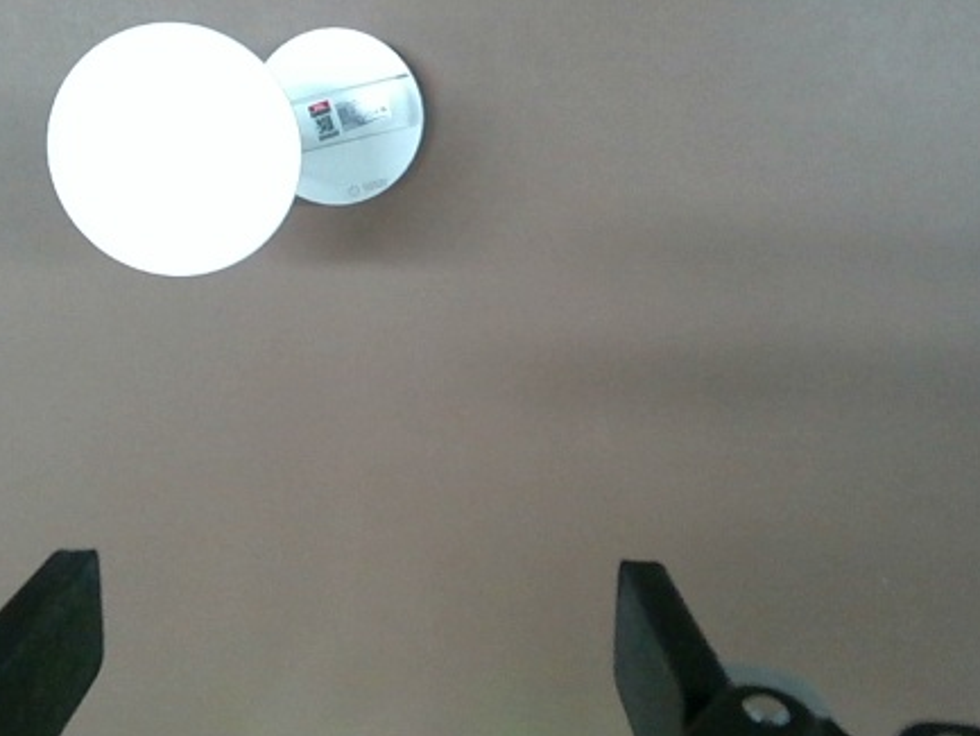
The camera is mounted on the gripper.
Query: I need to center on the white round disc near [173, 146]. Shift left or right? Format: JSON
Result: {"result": "left"}
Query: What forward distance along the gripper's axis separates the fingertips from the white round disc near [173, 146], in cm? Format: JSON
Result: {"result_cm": 25.4}
